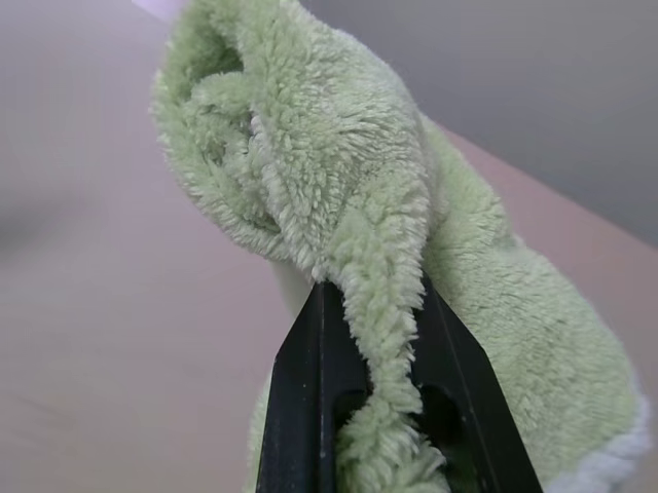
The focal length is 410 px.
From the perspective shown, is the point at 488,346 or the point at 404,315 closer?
the point at 404,315

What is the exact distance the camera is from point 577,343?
0.11m

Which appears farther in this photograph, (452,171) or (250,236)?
(452,171)

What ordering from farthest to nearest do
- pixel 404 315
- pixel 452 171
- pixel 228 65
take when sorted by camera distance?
pixel 452 171 > pixel 228 65 > pixel 404 315

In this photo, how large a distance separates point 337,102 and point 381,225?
26 millimetres

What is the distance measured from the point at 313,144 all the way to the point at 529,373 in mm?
77

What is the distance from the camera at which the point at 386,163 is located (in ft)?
0.25

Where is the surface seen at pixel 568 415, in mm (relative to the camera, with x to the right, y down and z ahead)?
(59, 41, 97)

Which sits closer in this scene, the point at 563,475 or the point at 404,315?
the point at 404,315

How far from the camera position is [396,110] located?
7.9 centimetres

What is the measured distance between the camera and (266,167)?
3.07 inches

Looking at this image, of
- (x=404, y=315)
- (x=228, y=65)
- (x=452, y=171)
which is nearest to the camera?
(x=404, y=315)

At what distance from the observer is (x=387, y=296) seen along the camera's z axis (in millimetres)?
66

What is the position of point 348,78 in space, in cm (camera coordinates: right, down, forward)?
(0.5, -3.3, 7.9)

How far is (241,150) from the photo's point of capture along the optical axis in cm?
8.4

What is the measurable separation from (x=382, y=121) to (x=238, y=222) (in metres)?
0.04

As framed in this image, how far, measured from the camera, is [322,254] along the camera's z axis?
7.4cm

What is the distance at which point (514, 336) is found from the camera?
102mm

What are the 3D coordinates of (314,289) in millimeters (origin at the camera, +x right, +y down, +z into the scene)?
(-2, 8, 72)

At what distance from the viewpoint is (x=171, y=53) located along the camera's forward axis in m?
0.09

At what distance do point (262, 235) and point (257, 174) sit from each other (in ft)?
0.04

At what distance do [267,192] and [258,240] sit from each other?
1.2 centimetres
